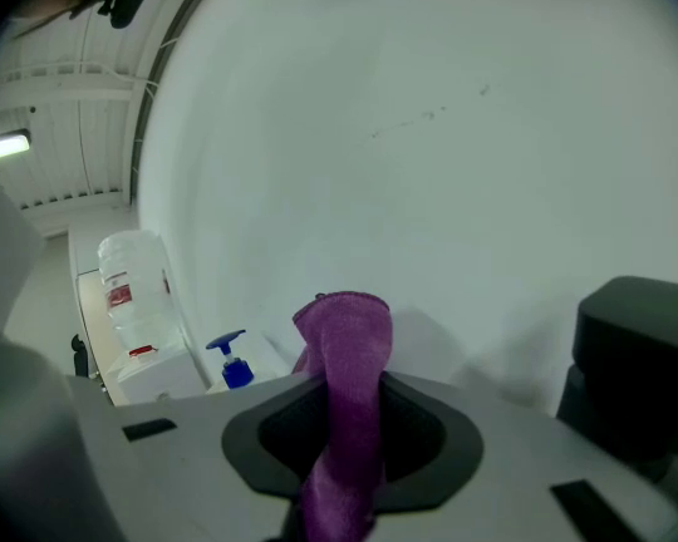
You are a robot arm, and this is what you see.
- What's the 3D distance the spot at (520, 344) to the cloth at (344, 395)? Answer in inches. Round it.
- 4 inches
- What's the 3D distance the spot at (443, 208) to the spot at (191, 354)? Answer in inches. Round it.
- 33 inches
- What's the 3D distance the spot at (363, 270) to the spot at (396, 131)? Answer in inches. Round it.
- 3 inches
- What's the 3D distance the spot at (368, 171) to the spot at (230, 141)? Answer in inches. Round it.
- 8 inches
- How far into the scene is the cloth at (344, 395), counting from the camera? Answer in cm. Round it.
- 8 centimeters
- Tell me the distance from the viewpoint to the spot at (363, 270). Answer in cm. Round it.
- 12 centimeters
